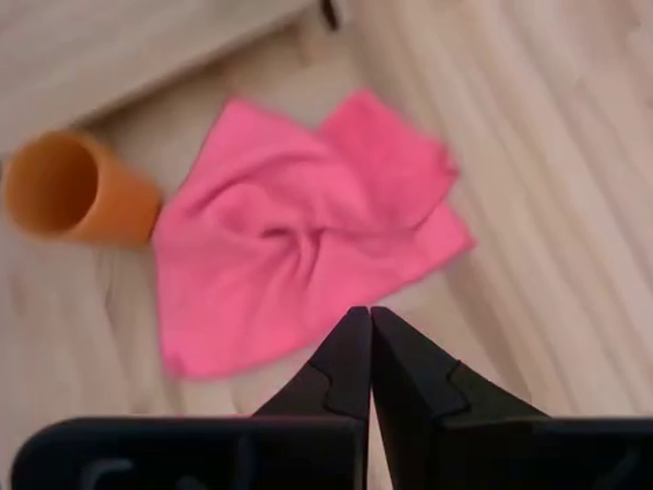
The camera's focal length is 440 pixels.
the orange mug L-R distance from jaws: 10 inches left
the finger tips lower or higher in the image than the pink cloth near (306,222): lower
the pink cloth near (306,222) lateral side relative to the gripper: left
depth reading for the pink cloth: 14 inches
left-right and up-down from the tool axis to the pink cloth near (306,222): 1 inch left, 2 inches down
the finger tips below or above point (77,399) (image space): above
